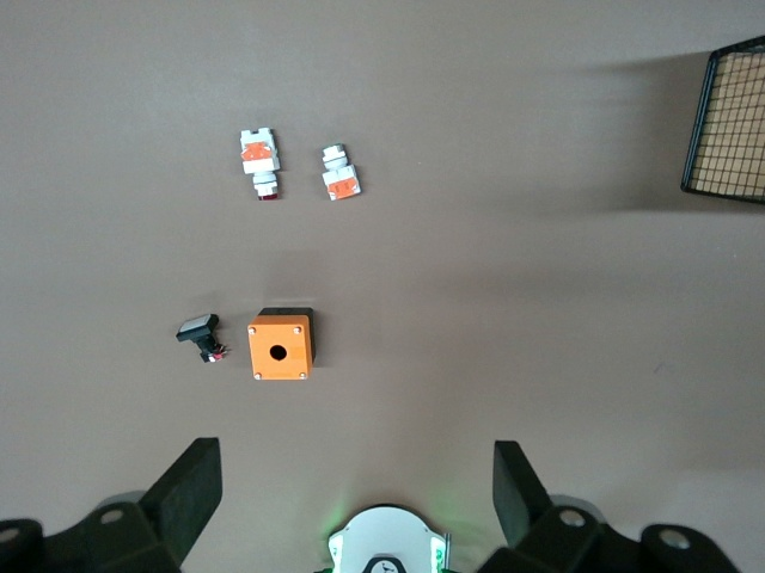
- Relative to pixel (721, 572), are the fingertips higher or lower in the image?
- higher
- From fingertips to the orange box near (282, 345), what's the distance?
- 17 inches
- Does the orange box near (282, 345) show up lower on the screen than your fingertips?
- no
